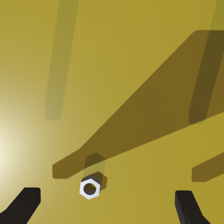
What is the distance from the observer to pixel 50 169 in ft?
0.52

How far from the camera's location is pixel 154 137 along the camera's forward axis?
0.494 ft

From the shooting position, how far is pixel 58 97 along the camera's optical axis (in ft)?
0.49

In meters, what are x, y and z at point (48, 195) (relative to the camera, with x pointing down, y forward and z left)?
(0.042, 0.160, 0.032)

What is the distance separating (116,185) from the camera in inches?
6.16

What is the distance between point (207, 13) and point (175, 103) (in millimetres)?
43

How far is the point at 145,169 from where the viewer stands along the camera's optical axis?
0.505ft

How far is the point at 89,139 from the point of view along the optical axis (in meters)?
0.15

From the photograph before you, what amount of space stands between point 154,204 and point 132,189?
1.4 centimetres

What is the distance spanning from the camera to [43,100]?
0.15 meters

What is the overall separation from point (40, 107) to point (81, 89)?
0.02m

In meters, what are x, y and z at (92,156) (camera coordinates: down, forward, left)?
(0.022, 0.155, 0.010)

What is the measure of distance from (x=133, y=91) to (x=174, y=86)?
0.064ft

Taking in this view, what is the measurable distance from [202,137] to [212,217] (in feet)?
0.14

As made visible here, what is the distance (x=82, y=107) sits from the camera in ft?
0.49

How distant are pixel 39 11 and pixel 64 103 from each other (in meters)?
0.04

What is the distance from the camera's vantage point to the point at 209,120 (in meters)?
0.15

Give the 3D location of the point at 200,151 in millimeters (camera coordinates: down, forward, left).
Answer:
(19, 150, -44)
